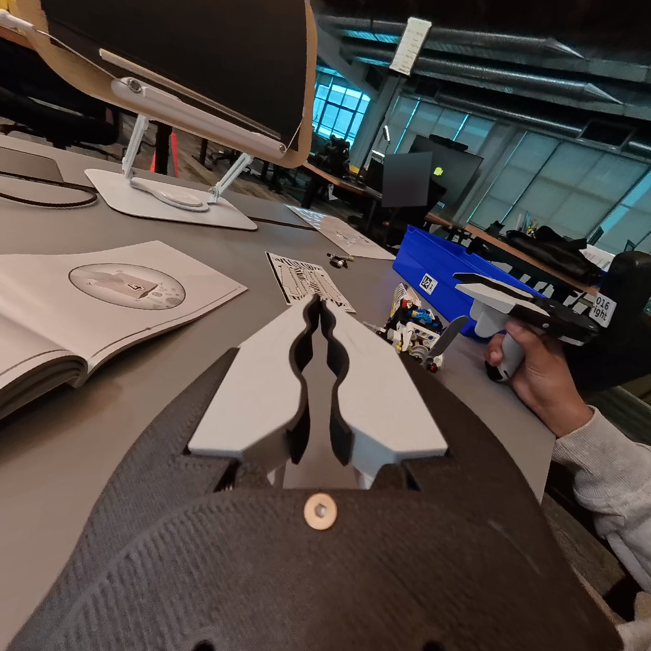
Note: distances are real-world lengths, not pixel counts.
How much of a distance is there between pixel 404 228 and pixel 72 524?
2.747 metres

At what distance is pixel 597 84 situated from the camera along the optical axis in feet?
11.879

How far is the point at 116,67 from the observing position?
272 millimetres

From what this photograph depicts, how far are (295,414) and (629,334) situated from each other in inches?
16.08

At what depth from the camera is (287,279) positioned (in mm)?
391

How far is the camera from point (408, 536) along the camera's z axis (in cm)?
4.7

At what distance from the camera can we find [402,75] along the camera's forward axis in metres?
2.306

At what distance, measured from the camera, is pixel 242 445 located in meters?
0.065

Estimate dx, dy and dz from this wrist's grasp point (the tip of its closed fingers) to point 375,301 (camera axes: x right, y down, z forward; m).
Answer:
(0.083, -0.026, 0.303)

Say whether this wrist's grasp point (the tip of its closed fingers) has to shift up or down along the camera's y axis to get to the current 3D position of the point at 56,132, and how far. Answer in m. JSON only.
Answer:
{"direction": "up", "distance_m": 0.989}

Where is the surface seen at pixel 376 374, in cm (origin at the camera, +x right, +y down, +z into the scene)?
(1.6, 1.5, 8.6)

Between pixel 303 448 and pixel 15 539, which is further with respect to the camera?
pixel 303 448

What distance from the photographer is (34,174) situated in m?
0.347

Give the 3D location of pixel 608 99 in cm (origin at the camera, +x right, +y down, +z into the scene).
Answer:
(374.8, -299.3, 362.2)

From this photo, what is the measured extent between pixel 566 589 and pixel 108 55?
44.4 cm

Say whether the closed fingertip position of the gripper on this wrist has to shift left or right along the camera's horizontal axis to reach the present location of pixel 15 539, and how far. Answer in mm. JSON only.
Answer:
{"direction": "left", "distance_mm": 122}

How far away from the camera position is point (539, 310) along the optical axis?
0.306 metres

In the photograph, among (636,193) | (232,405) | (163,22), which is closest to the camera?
(232,405)

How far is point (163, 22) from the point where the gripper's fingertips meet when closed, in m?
0.376

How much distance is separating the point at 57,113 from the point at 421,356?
2128 mm

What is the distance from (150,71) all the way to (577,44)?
5312 millimetres

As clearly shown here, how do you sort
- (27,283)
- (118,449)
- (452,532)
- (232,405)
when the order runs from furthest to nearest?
(27,283) → (118,449) → (232,405) → (452,532)

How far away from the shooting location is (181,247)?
344 mm

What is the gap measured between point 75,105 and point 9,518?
216.5cm

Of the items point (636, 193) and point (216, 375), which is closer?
point (216, 375)

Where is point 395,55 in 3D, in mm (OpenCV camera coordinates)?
(592, -2268, 2296)

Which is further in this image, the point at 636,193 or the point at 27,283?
the point at 636,193
